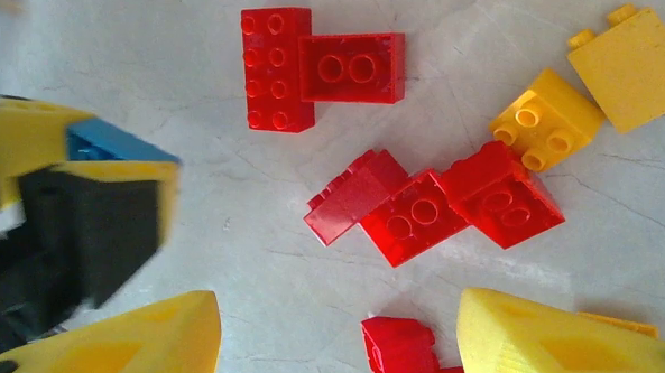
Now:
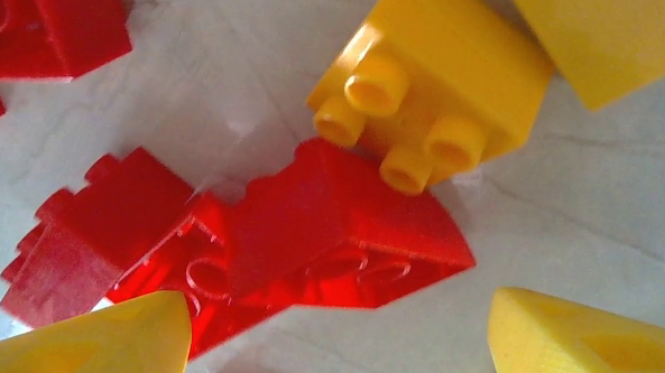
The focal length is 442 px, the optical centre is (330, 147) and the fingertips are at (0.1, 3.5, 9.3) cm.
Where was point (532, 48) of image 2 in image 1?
[595, 108]
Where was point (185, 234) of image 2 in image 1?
[421, 182]
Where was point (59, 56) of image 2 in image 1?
[391, 94]
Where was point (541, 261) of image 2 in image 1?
[602, 226]
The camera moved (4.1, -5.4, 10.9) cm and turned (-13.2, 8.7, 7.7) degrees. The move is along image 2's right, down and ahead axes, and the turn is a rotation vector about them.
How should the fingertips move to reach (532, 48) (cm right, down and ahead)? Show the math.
In image 1: (595, 108)
Lens distortion: small
Without the rotation = (595, 108) rotated by (13.2, -8.7, -7.7) degrees = (508, -22)
Shift in y = -22 − 48 = -70 px
Pixels from centre = -22 − 147 = -169 px
Depth = (focal length × move down − pixels from centre × move ahead) ÷ shift = (442 × (-5.4) − (-169) × 10.9) ÷ (-70) = (-2386.8 − (-1842.1)) ÷ (-70) = -544.7 ÷ (-70) = 7.8 cm
Right of the camera = (x − centre x) × depth ÷ focal length = (532 − 330) × 7.8 ÷ 442 = 3.6 cm
Down from the camera = (y − centre y) × depth ÷ focal length = (48 − 147) × 7.8 ÷ 442 = -1.7 cm
From the fingertips = (right, down, depth) − fingertips = (3.6, -1.7, 7.8) − (0.1, 3.5, 9.3) = (3.5, -5.2, -1.5) cm
Between the fingers? no
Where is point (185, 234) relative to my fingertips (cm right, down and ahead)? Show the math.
In image 1: (421, 182)
Lens distortion: small
Without the rotation = (421, 182) rotated by (13.2, -8.7, -7.7) degrees = (350, 72)
Shift in x = 350 − 185 = 165 px
Pixels from centre = 350 − 330 = 20 px
Depth = (focal length × move right − pixels from centre × move ahead) ÷ shift = (442 × 4.1 − 20 × 10.9) ÷ 165 = (1812.2 − 218) ÷ 165 = 1594.2 ÷ 165 = 9.7 cm
Right of the camera = (x − centre x) × depth ÷ focal length = (185 − 330) × 9.7 ÷ 442 = -3.2 cm
Down from the camera = (y − centre y) × depth ÷ focal length = (234 − 147) × 9.7 ÷ 442 = 1.9 cm
From the fingertips = (right, down, depth) − fingertips = (-3.2, 1.9, 9.7) − (0.1, 3.5, 9.3) = (-3.3, -1.6, 0.4) cm
Between the fingers? maybe
